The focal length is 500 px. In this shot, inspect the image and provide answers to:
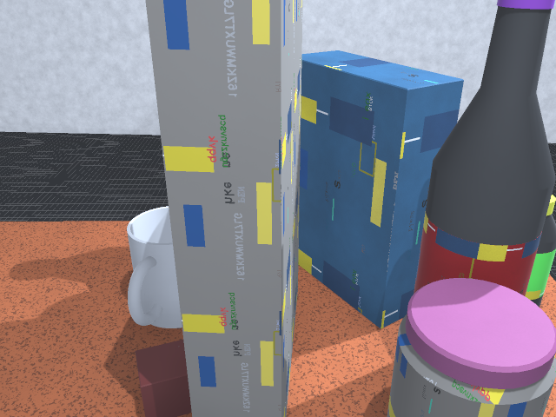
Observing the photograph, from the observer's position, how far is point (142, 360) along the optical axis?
1.237 feet

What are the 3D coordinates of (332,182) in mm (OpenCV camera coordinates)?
(51, -25, 468)

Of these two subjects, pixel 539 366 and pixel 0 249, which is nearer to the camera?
pixel 539 366

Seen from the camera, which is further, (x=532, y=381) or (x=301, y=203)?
(x=301, y=203)

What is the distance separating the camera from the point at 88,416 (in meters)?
0.38

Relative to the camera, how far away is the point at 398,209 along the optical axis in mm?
409

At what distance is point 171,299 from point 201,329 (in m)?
0.17

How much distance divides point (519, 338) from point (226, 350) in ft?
0.53

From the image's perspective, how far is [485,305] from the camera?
0.29m

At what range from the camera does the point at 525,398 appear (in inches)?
9.79

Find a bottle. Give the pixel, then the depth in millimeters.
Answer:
(494,165), 289 millimeters

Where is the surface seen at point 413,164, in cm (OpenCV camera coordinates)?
(10.8, -3.5, 39.8)

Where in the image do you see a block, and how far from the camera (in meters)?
(164, 380), 0.359 meters

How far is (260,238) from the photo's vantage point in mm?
259

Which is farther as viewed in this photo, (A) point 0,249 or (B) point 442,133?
(A) point 0,249

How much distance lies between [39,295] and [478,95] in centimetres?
44.5

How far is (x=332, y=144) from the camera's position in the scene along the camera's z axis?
0.45 meters

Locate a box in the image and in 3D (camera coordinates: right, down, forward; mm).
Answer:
(368, 175), at (76, -28, 421)

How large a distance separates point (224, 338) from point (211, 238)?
6.6cm

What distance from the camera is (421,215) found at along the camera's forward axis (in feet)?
1.41

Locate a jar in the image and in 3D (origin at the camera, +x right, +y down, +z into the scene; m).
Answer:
[473, 353], at (0.099, 0.074, 0.252)
